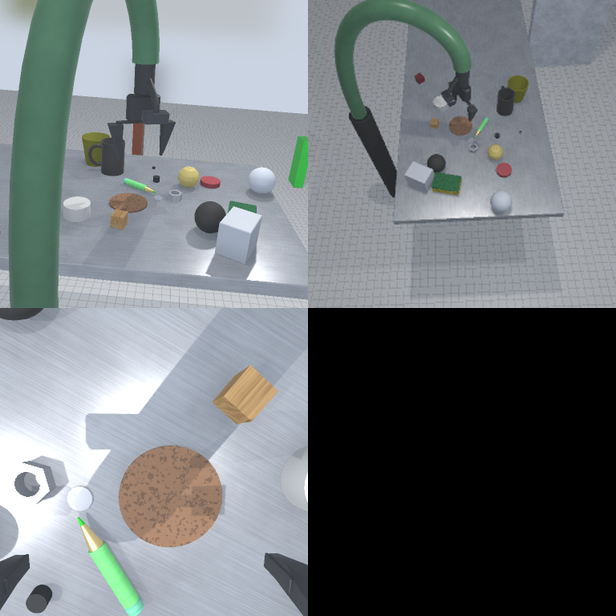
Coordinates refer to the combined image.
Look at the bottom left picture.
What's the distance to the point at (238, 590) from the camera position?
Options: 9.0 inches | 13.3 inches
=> 9.0 inches
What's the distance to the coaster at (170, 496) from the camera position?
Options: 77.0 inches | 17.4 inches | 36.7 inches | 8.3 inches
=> 8.3 inches
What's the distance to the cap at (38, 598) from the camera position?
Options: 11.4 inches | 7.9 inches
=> 7.9 inches
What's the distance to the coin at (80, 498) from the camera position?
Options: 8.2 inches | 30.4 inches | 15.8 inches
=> 8.2 inches
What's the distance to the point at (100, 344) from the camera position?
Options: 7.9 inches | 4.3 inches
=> 7.9 inches
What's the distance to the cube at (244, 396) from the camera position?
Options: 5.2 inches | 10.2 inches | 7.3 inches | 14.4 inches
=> 7.3 inches
